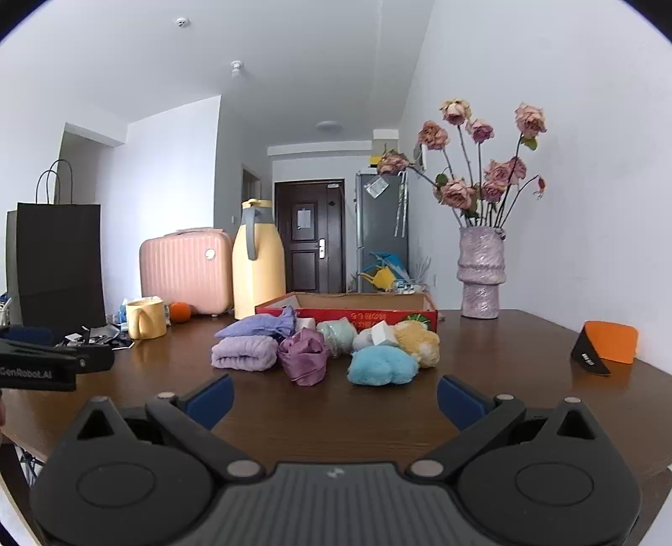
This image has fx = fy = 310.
folded lilac towel (x, y) - [244, 353]
the surface at [537, 253] observed depth - 767 millimetres.
the surface at [416, 350] camera range - 413 millimetres.
light blue plush pixel - [381, 366]
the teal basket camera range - No teal basket in view.
yellow plush visible - Yes.
